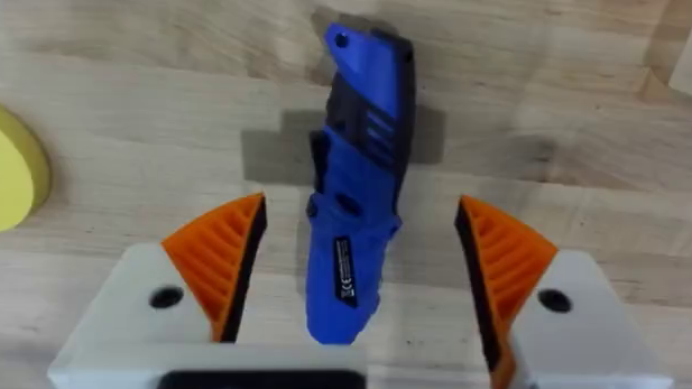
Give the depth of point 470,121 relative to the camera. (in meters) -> About 0.240m from the camera.
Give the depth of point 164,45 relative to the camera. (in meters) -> About 0.220m from the camera.
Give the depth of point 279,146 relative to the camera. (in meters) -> About 0.247m from the camera.
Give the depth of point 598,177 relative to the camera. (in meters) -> About 0.258m from the camera.
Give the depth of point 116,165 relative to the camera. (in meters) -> About 0.253m from the camera.
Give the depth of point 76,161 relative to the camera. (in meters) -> About 0.252m from the camera.
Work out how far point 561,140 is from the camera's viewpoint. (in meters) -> It's roughly 0.246m from the lens.
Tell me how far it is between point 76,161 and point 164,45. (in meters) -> Estimated: 0.095m.
